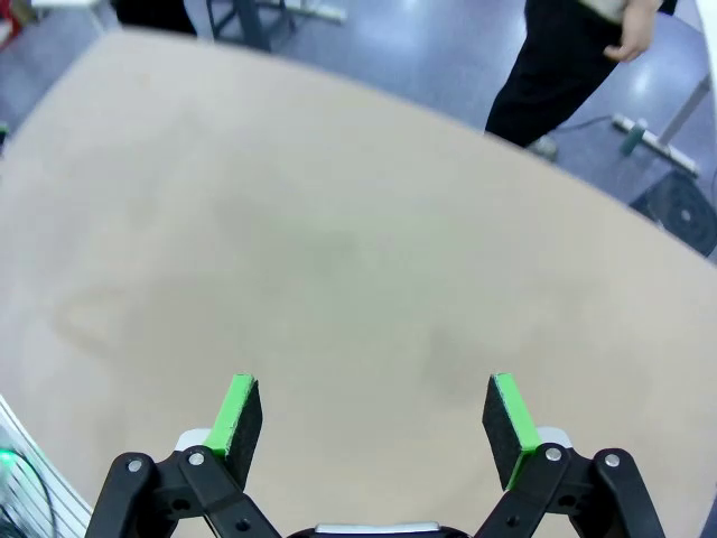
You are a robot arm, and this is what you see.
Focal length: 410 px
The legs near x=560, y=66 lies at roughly 72.7 cm from the camera.
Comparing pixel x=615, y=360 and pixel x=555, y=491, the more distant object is pixel x=615, y=360.
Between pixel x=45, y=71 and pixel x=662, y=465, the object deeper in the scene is pixel x=45, y=71.
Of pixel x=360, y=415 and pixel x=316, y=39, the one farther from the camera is pixel x=316, y=39.
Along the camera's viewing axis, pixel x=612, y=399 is 33.4 cm out.
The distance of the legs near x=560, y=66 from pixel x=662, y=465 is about 78.8 cm.
